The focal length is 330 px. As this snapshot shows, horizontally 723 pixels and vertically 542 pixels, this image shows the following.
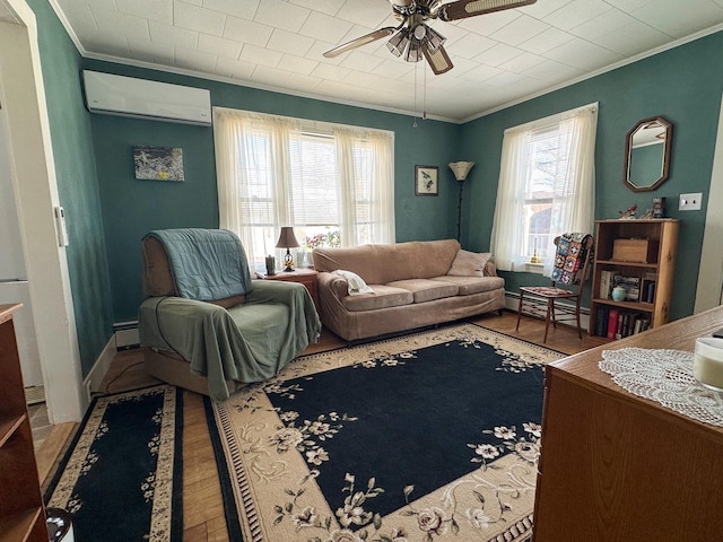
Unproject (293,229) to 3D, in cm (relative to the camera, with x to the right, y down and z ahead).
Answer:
(-72, -44, 354)

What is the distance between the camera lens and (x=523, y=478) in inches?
58.8

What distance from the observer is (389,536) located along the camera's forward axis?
121cm

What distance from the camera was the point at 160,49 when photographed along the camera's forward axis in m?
2.76

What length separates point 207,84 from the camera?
10.7 ft

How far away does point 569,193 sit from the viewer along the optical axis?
3.51 metres

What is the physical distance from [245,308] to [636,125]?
3.76m

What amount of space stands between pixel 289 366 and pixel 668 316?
3273 millimetres

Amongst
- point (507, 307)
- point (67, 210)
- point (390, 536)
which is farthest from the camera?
point (507, 307)

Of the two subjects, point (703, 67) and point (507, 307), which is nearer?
point (703, 67)

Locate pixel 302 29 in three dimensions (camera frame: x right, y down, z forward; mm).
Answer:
(-441, -1795, 2482)

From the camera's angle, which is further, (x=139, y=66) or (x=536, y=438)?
(x=139, y=66)

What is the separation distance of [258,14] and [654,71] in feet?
10.8

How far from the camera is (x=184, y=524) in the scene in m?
1.26

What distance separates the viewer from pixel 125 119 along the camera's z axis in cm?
301

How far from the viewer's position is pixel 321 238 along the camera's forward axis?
3.98 m

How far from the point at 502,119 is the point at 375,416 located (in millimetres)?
3951

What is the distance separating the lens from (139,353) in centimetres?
298

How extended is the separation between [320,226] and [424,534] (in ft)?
10.6

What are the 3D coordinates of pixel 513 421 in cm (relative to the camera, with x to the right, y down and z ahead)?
(87, 86, 191)

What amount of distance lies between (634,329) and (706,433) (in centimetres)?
306

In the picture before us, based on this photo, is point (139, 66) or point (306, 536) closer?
point (306, 536)

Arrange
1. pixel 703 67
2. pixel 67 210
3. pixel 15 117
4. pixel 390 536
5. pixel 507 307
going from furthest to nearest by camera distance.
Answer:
pixel 507 307 > pixel 703 67 > pixel 67 210 > pixel 15 117 > pixel 390 536
